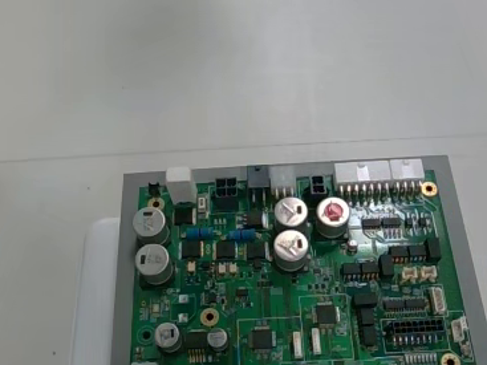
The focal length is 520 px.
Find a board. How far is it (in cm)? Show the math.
Pixel: (381, 317)
Edges: (133, 304), (461, 295)
Span in the image = √((461 - 133)² + (304 - 295)²) = 328 px
True span ≈ 16.9 cm
Distance = focal length · true span / span in the image = 520 · 16.9 / 328 = 26.8 cm
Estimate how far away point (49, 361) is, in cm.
40.6
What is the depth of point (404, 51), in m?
0.531
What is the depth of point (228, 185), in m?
0.291
